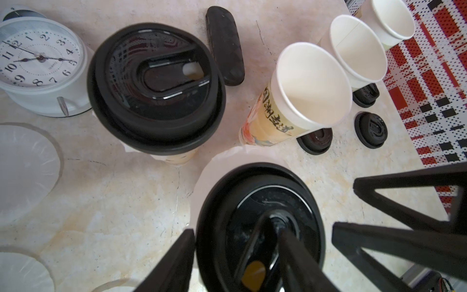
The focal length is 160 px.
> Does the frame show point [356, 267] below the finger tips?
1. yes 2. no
1.
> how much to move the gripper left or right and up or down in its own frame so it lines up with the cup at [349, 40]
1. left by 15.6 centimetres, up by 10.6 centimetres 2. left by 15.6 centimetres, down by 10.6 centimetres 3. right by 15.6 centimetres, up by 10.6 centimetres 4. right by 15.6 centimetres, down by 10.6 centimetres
3.
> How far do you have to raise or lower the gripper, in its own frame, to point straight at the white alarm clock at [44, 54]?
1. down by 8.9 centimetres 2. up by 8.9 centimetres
2.
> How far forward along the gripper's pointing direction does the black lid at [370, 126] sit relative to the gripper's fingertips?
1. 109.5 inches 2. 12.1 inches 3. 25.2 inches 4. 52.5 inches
2.
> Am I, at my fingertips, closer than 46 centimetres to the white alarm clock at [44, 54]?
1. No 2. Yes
2.
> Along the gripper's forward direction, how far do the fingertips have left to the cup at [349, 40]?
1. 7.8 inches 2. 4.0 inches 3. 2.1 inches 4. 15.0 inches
1.
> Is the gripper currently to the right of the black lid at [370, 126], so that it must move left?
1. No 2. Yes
1.
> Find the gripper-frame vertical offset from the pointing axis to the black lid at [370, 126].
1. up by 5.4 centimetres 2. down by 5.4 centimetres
2.
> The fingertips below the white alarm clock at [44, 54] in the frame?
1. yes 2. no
1.
